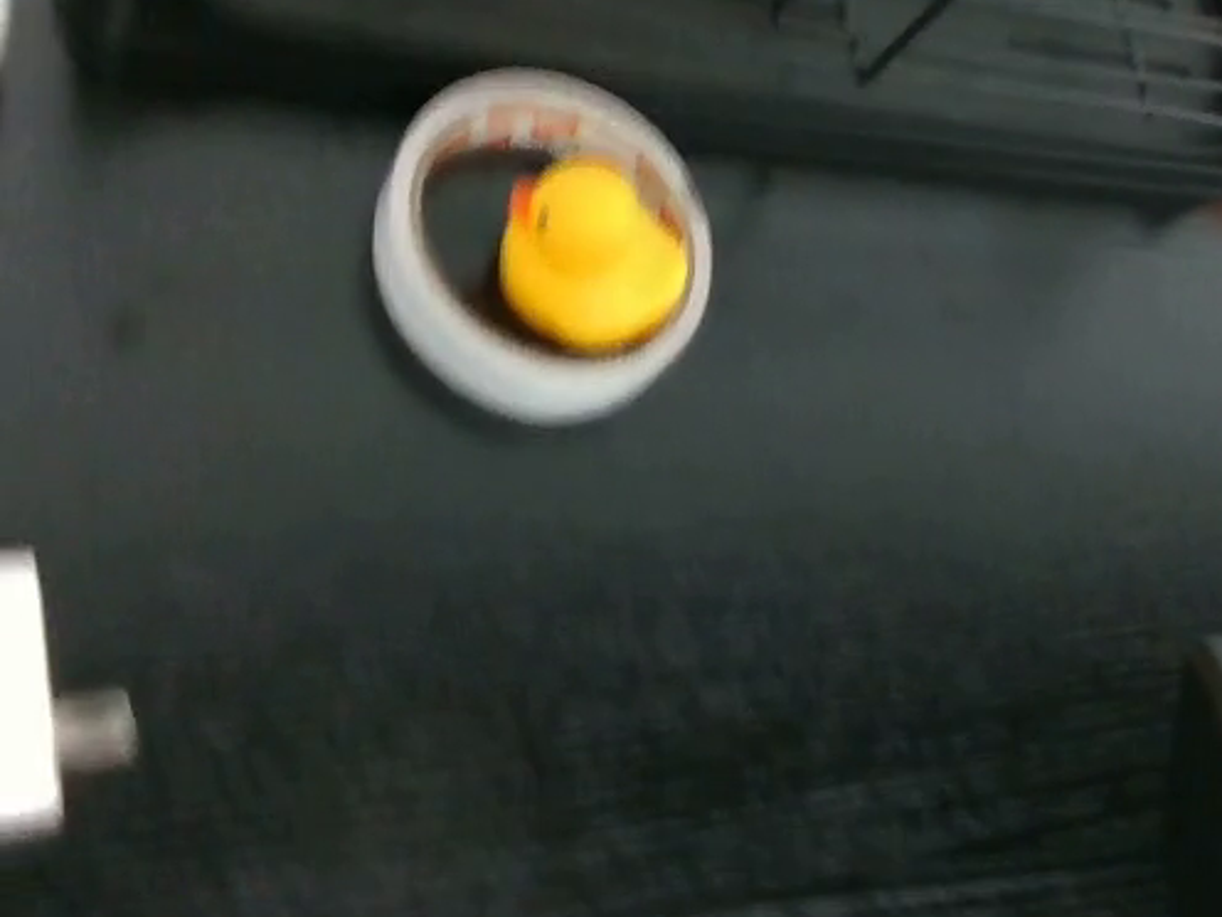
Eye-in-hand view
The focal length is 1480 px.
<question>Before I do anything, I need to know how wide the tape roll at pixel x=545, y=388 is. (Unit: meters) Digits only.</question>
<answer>0.101</answer>
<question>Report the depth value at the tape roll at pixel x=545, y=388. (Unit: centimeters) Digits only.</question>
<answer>40.7</answer>
